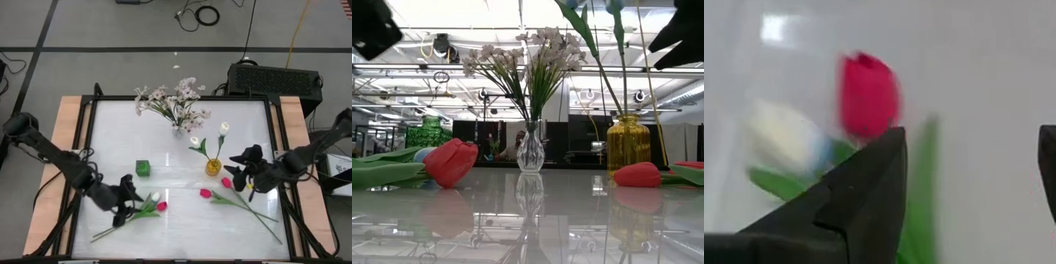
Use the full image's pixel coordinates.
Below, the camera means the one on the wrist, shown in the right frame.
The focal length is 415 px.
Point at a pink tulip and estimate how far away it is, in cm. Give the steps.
Position in the image: (867, 93)
Opposite edges: (838, 97), (899, 97)
Size in pixels = 899 - 838 = 61 px
True size ~ 3.3 cm
Distance = focal length * true size / size in pixels = 415 * 3.3 / 61 = 22.5 cm
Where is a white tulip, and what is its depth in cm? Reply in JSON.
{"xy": [786, 136], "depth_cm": 19.9}
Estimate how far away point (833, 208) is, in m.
0.064
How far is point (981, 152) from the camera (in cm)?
25.5
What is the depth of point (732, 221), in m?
0.206
